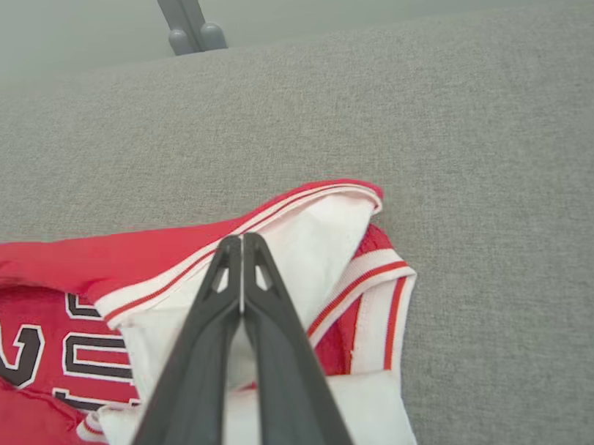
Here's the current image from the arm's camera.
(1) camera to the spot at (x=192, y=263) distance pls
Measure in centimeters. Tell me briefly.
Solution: About 17.5cm.
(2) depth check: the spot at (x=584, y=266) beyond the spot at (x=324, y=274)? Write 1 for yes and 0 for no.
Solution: 1
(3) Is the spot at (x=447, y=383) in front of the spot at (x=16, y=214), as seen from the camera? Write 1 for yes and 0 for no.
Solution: 1
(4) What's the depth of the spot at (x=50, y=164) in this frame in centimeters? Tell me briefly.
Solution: 29.0cm from the camera.
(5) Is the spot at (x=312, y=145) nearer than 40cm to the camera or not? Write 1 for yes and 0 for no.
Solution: 1
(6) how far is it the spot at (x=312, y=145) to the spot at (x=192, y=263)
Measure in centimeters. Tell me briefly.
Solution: My estimate is 12.7cm.
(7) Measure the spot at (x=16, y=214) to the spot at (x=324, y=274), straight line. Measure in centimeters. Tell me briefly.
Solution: The distance is about 27.2cm.
